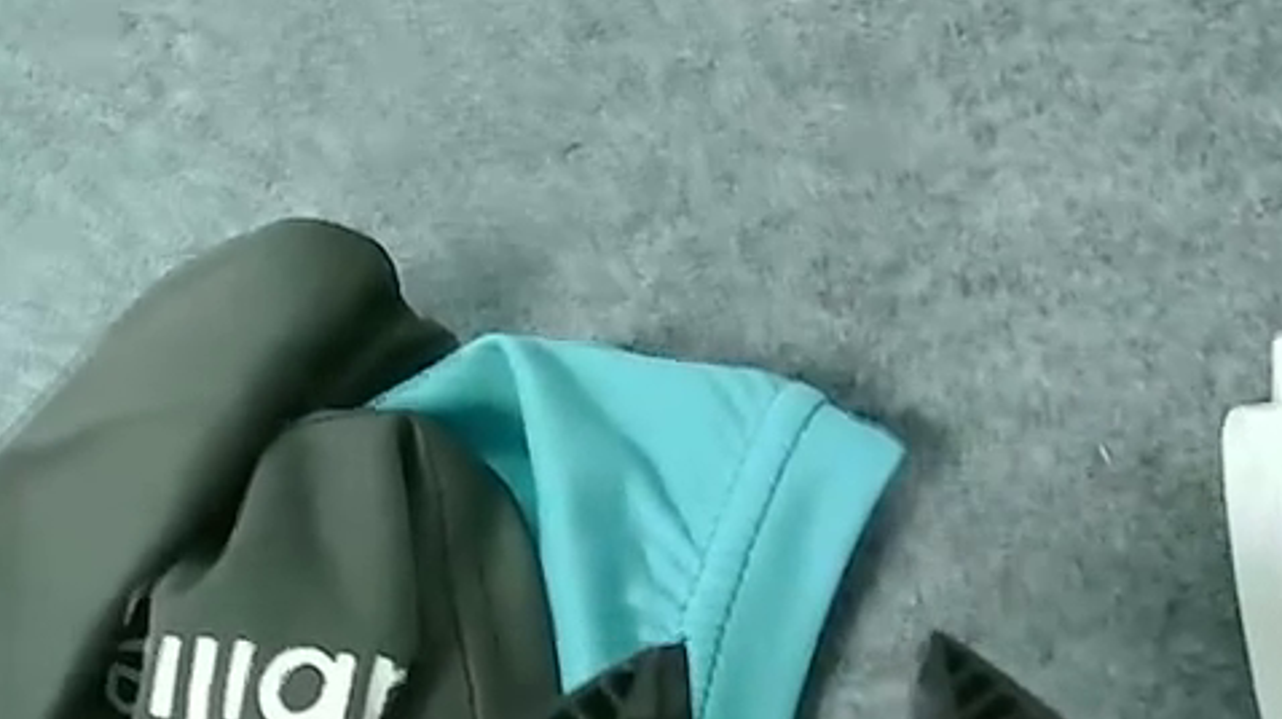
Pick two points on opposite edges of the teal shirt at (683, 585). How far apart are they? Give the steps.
Physical span ~ 6.5 cm
Edge pixels: (559, 646), (885, 488)
Apparent span = sqrt((885 - 559)**2 + (646 - 488)**2) = 362 px
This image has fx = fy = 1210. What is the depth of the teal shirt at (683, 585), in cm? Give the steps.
Distance = focal length * physical span / apparent span = 1210 * 6.5 / 362 = 21.7 cm
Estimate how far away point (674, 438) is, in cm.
22.3
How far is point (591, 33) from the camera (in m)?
0.311
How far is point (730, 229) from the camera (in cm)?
27.9
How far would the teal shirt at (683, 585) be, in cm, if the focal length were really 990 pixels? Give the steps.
Distance = focal length * physical span / apparent span = 990 * 6.5 / 362 = 17.8 cm
